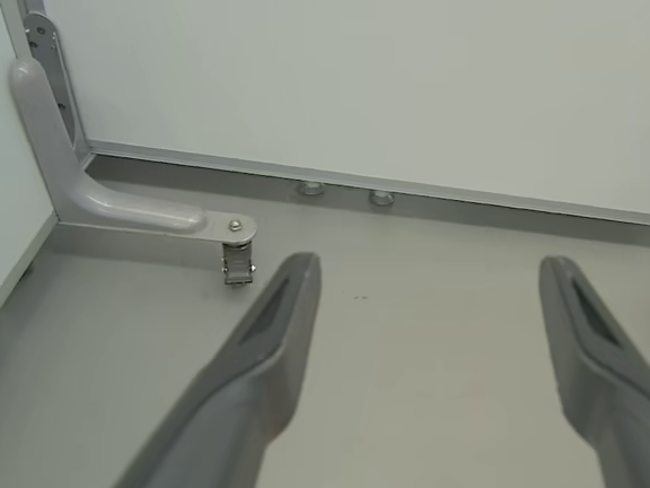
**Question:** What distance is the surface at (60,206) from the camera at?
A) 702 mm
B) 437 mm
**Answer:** A

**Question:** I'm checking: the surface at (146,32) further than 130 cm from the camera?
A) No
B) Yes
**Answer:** A

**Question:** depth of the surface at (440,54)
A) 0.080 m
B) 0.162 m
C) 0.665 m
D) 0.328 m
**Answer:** C

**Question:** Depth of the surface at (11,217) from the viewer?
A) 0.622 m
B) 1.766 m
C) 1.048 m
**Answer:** A

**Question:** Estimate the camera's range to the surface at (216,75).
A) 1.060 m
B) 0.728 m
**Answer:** B

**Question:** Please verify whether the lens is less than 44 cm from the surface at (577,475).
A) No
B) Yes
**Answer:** A

